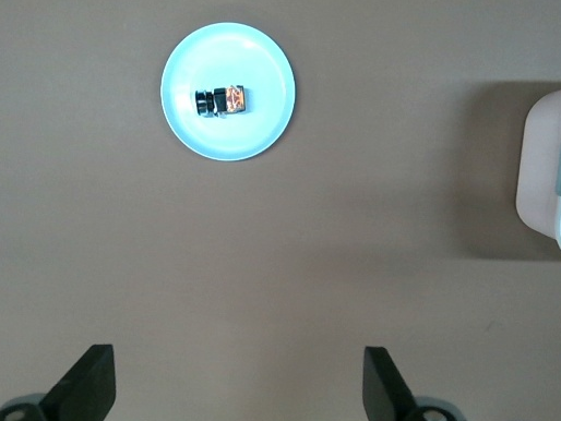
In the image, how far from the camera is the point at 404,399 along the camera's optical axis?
0.118 metres

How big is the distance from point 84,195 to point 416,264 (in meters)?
0.507

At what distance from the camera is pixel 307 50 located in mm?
589

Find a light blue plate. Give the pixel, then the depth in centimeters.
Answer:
[240,59], 58.2 centimeters

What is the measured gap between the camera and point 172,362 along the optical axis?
66.4 centimetres

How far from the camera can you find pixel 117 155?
0.608 metres

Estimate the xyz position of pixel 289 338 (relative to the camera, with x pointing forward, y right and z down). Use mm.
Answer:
(660, 14, 200)

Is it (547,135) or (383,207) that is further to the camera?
(383,207)

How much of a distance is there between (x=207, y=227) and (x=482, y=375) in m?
0.492

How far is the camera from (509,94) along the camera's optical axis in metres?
0.604

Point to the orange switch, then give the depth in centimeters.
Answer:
[222, 100], 57.5 centimeters

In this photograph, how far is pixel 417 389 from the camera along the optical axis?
26.74 inches

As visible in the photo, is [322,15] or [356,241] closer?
[322,15]

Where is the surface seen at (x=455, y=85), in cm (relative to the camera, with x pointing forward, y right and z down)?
(60.0, 24.6, -17.6)

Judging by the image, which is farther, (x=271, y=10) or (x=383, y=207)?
(x=383, y=207)

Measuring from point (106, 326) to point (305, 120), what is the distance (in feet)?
1.444

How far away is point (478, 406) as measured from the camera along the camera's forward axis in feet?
2.250

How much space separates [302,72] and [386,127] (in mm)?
142

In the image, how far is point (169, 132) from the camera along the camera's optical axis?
60.4 cm
